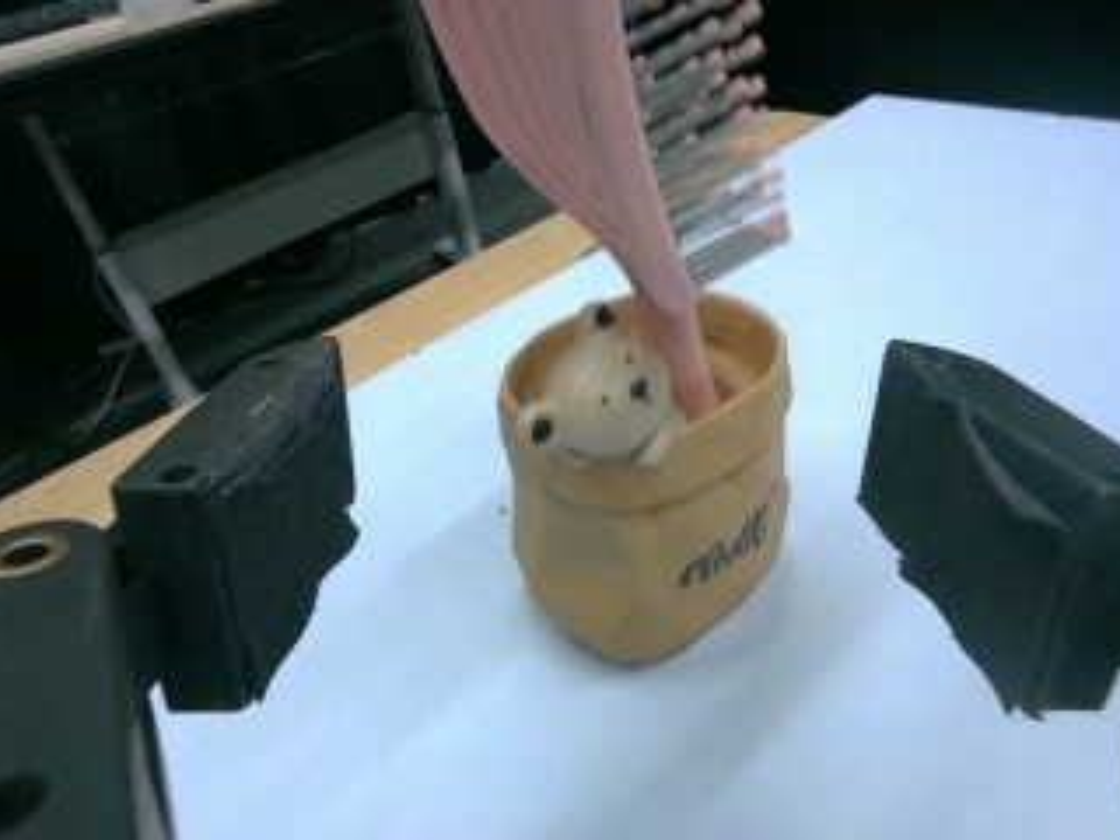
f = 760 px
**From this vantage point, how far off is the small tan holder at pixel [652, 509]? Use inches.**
It's about 7.2 in away.

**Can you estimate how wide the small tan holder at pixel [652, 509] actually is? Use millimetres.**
roughly 75 mm

